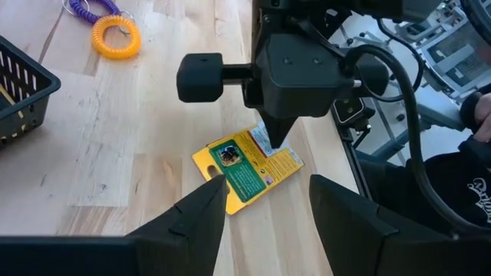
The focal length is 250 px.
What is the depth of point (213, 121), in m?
0.28
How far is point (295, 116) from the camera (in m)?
0.18
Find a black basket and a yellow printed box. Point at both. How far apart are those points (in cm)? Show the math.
Black basket: at (28, 81), depth ≈ 17.8 cm
Yellow printed box: at (256, 165), depth ≈ 26.6 cm
Offset across the image ≈ 18.2 cm
Depth offset = 26.6 - 17.8 = 8.8 cm
Distance = sqrt(offset across the image^2 + depth offset^2) = sqrt(18.2^2 + 8.8^2) = 20.2 cm
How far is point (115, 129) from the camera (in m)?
0.23
